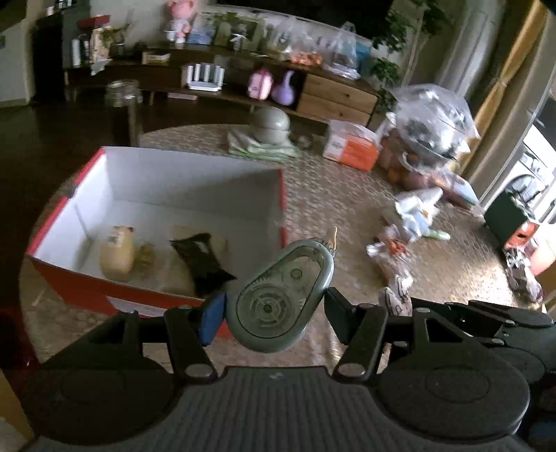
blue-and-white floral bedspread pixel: No blue-and-white floral bedspread in this image
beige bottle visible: Yep
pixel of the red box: (231, 197)
